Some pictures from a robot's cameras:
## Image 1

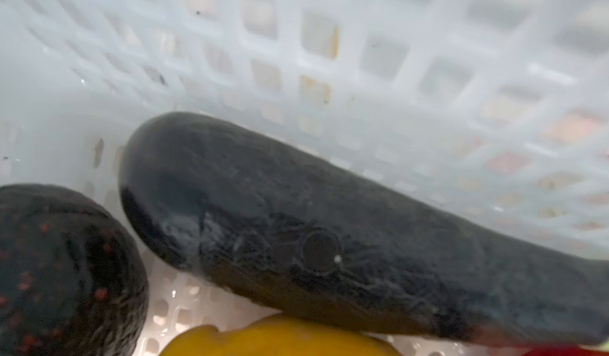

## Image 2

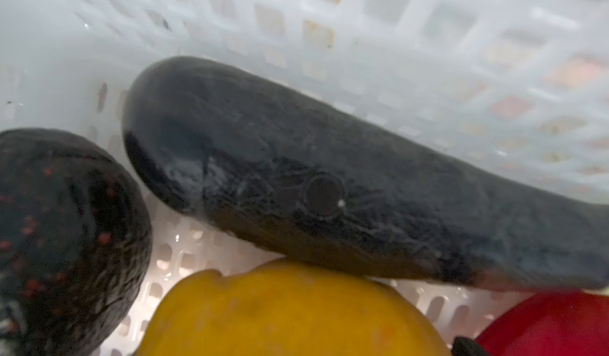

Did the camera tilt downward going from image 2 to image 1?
No.
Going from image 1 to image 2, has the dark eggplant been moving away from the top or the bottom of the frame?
The bottom.
